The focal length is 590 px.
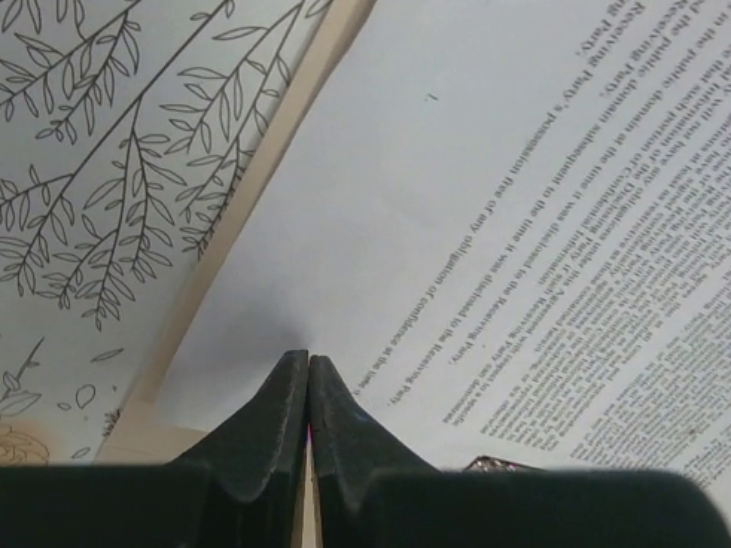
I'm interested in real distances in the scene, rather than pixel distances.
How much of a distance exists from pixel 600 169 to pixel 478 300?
0.153ft

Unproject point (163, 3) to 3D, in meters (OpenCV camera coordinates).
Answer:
(-0.038, -0.050, 0.106)

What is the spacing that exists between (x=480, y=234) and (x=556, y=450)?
0.356 feet

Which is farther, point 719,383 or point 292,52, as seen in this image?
point 719,383

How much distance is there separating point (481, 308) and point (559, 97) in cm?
6.1

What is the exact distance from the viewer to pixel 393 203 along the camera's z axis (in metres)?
0.144

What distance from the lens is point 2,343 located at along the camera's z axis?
0.132 m

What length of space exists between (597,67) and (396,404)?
108 mm

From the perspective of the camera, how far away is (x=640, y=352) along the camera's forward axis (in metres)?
0.206

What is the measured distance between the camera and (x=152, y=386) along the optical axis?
0.499 feet

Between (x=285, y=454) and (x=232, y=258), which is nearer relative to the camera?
(x=285, y=454)

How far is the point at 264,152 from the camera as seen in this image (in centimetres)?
12.7

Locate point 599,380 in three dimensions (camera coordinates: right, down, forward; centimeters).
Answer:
(8.0, 3.7, 20.8)

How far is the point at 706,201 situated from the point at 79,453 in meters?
0.193

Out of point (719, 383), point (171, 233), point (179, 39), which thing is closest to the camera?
point (179, 39)

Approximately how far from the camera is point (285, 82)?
121mm

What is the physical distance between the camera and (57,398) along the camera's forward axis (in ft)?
0.476

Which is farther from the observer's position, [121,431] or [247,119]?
[121,431]

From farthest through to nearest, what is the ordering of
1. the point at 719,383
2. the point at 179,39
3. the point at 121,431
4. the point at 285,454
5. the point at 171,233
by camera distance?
the point at 719,383 > the point at 121,431 > the point at 171,233 > the point at 179,39 > the point at 285,454

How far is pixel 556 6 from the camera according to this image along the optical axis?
0.427ft

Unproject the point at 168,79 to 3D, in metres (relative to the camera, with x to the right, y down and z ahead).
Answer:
(-0.039, -0.038, 0.113)

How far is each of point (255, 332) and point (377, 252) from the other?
0.038 m

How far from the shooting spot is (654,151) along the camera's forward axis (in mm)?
160
